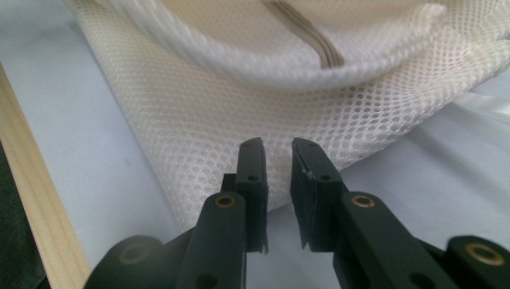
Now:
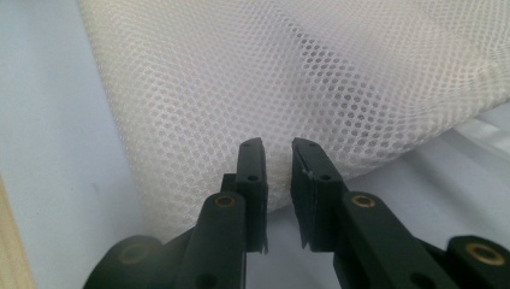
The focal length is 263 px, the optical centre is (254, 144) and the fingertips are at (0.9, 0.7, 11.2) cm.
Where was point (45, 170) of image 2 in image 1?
[80, 149]
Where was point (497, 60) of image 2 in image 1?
[478, 42]
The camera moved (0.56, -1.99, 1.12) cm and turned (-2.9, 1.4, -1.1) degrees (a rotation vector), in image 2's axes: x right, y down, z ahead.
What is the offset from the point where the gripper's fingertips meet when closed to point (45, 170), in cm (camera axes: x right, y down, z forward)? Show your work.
In image 1: (80, 149)
Lens distortion: small
Corrected for the turn = (80, 149) rotated by (2.9, -1.4, 1.1) degrees = (71, 132)
Shift in y = 132 - 170 = -38 px
Pixels from centre = 132 - 144 = -12 px
Depth = (focal length × move down - pixels from centre × move ahead) / shift = (263 × (-1.99) - (-12) × 1.12) / (-38) = (-523.37 - (-13.44)) / (-38) = -509.93 / (-38) = 13.4 cm
Right of the camera ≈ -10.8 cm
Down from the camera ≈ 1.4 cm
From the fingertips = (right, down, depth) - fingertips = (-10.8, 1.4, 13.4) - (0.9, 0.7, 11.2) = (-11.7, 0.7, 2.2) cm
If I closed now, would that point be between the fingertips? no
